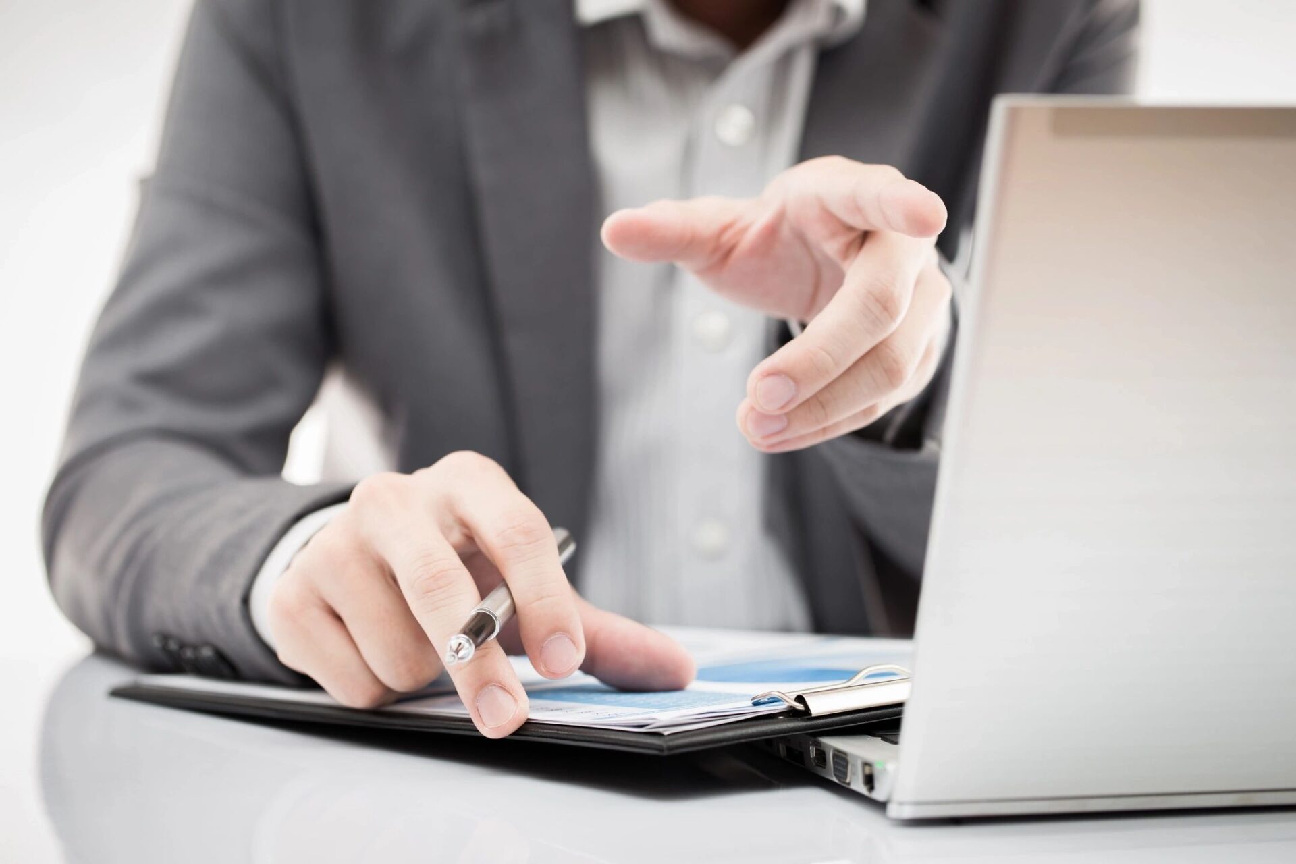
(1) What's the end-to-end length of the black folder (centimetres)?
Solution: 30.9 cm
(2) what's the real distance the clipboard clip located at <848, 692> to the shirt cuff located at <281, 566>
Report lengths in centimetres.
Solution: 34.2 cm
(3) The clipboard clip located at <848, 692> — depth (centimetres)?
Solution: 55.9 cm
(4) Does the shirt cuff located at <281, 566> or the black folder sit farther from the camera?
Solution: The shirt cuff
